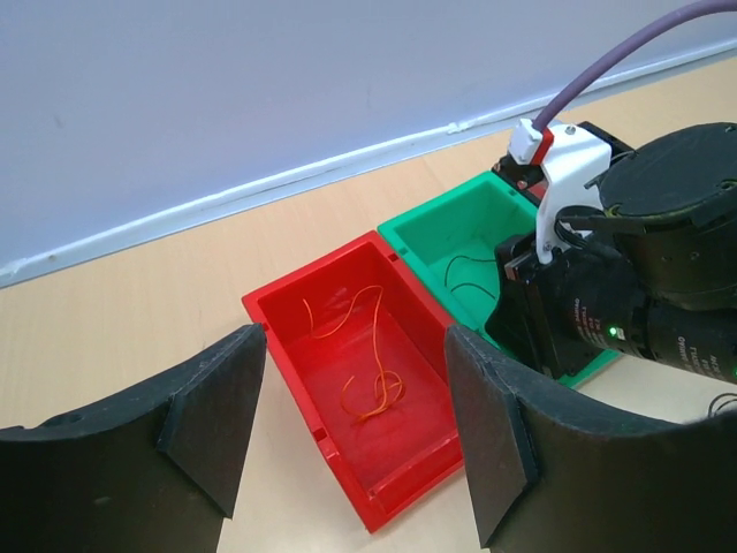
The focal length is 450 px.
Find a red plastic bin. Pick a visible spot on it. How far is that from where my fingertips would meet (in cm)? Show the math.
Where the fingertips would meet: at (353, 332), depth ≈ 14.9 cm
Red plastic bin: at (387, 460), depth ≈ 33.1 cm
Ahead = object depth − fingertip depth = 33.1 − 14.9 = 18.2 cm
Right of the fingertips ≈ 1.7 cm
Down from the fingertips ≈ 11.4 cm
Straight-line distance = √(ahead² + right² + down²) = √(18.2² + 1.7² + 11.4²) = 21.5 cm
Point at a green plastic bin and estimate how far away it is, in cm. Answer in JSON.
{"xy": [446, 239], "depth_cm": 41.6}
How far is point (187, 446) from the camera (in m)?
0.089
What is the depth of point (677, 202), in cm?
16.4
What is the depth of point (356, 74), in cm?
47.8
